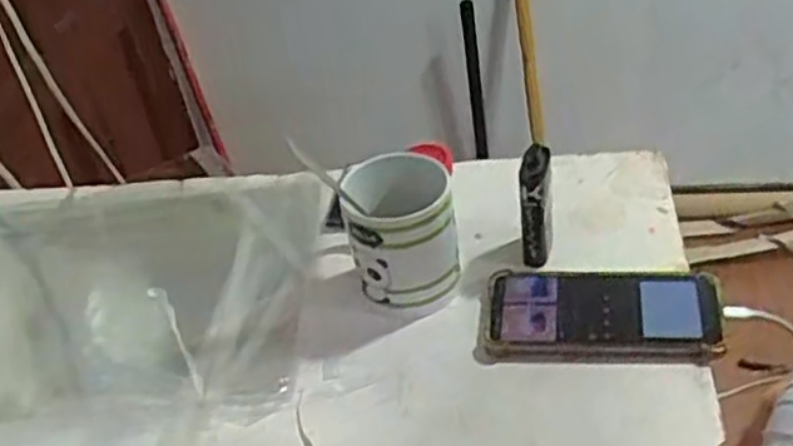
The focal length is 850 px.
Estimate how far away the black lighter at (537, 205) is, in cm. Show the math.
Endpoints: (535, 142), (534, 269)
Actual size ≈ 9.6 cm
Apparent size = √((535 − 534)² + (269 − 142)²) = 127 px
Distance = focal length × actual size ÷ apparent size = 850 × 9.6 ÷ 127 = 64.3 cm
